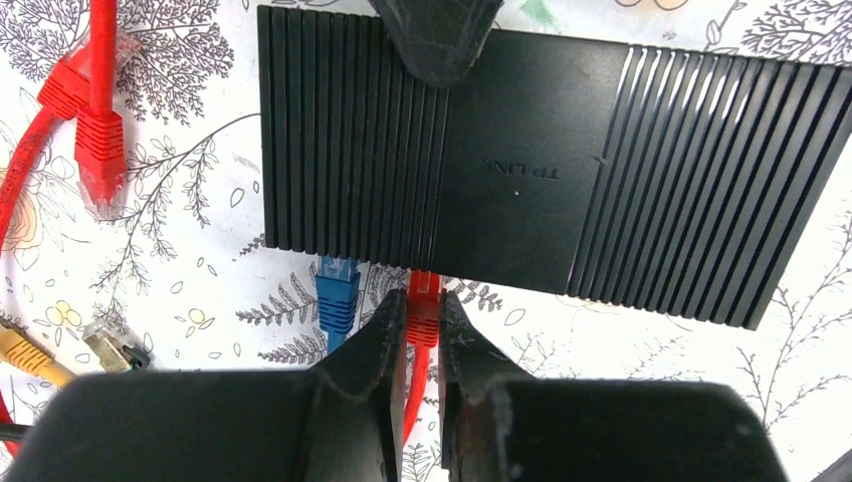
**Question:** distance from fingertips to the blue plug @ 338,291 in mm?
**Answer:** ~29 mm.

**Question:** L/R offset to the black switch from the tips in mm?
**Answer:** 26 mm right.

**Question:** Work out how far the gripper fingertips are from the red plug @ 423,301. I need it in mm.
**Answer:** ~10 mm.

